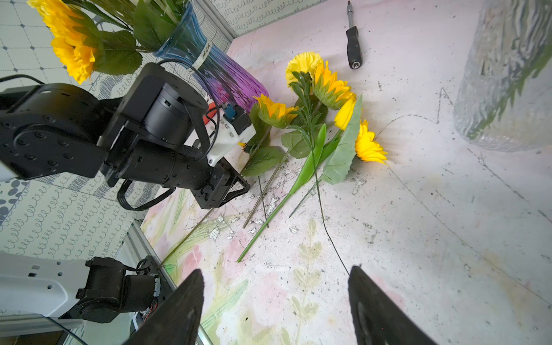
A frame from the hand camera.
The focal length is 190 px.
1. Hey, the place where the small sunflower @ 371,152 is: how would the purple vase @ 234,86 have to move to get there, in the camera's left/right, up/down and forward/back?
right: 19.6 centimeters, down: 13.3 centimeters, back: 14.6 centimeters
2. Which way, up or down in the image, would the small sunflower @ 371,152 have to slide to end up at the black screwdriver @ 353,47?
up
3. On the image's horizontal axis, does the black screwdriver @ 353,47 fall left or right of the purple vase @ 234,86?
right
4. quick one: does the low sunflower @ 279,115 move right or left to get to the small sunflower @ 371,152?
right
